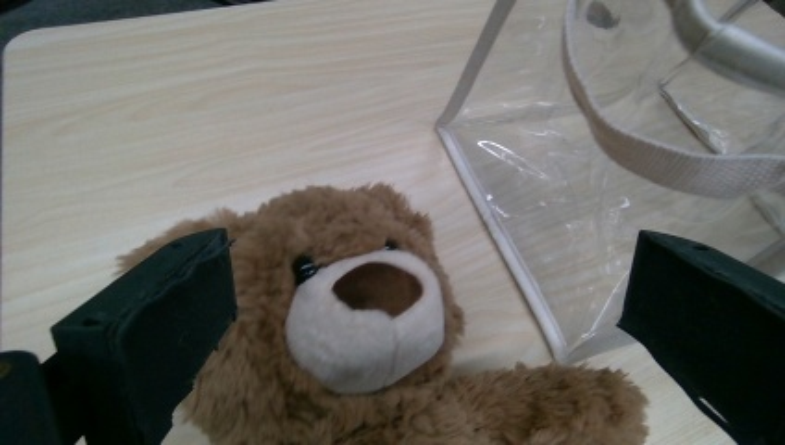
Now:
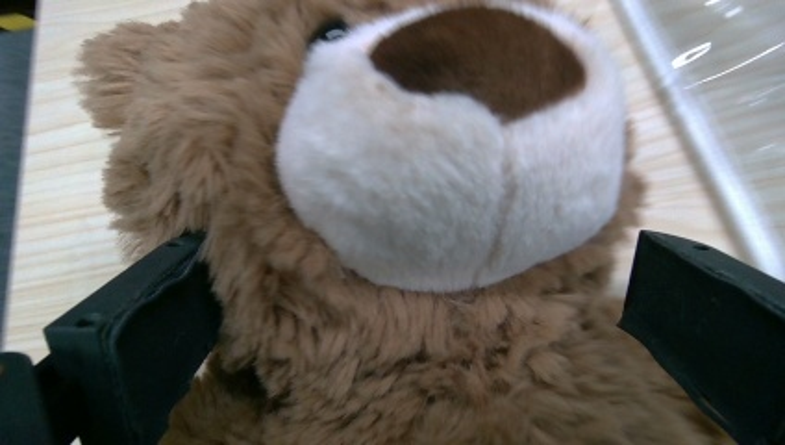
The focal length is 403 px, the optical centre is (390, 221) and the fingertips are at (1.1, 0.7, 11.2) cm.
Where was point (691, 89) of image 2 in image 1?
[500, 220]
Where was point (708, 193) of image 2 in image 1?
[516, 289]
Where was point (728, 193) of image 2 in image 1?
[528, 288]
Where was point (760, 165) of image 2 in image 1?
[539, 268]
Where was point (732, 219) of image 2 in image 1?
[531, 305]
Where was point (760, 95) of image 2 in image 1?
[538, 221]
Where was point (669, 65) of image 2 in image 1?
[487, 204]
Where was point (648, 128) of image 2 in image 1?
[479, 248]
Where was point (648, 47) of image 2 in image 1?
[473, 192]
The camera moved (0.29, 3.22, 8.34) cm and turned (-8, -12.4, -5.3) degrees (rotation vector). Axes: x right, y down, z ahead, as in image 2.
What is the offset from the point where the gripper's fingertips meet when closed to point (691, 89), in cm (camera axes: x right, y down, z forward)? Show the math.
In image 1: (500, 220)
Lens distortion: small
Without the rotation = (500, 220) rotated by (8, 12.4, 5.3) degrees = (605, 176)
Disparity in y = 176 - 89 = 87 px
Pixels from centre = 176 - 221 = -45 px
Depth = (focal length * move down - pixels from centre * move ahead) / disparity = (403 * 3.22 - (-45) * 8.34) / 87 = (1297.66 - (-375.3)) / 87 = 1672.96 / 87 = 19.2 cm
Right of the camera ≈ 14.5 cm
Down from the camera ≈ -6.4 cm
From the fingertips = (right, down, depth) - fingertips = (14.5, -6.4, 19.2) - (1.1, 0.7, 11.2) = (13.4, -7.1, 8.0) cm
Is that point where the fingertips would close? no
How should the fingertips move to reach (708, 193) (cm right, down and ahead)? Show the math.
In image 1: (516, 289)
Lens distortion: small
Without the rotation = (516, 289) rotated by (8, 12.4, 5.3) degrees = (612, 252)
Disparity in x = 612 - 708 = -96 px
Pixels from centre = 612 - 390 = 222 px
Depth = (focal length * move right - pixels from centre * move ahead) / disparity = (403 * 0.29 - 222 * 8.34) / (-96) = (116.87 - 1851.48) / (-96) = -1734.61 / (-96) = 18.1 cm
Right of the camera ≈ 14.5 cm
Down from the camera ≈ -1.2 cm
From the fingertips = (right, down, depth) - fingertips = (14.5, -1.2, 18.1) - (1.1, 0.7, 11.2) = (13.4, -1.9, 6.9) cm
Is that point where the fingertips would close? no
